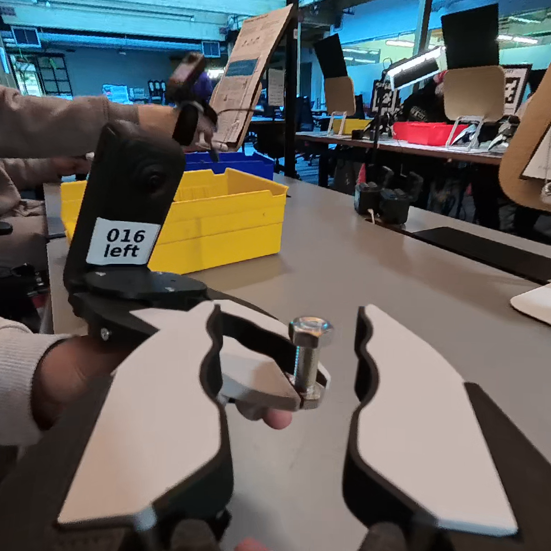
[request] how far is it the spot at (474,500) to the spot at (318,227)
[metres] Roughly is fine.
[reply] 0.72m
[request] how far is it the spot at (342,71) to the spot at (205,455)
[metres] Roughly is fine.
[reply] 3.07m
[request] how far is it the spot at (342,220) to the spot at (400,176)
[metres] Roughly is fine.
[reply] 1.71m
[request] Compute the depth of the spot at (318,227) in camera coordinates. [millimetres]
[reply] 762mm
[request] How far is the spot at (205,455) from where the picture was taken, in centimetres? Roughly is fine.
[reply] 7cm
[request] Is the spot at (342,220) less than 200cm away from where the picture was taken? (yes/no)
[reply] yes
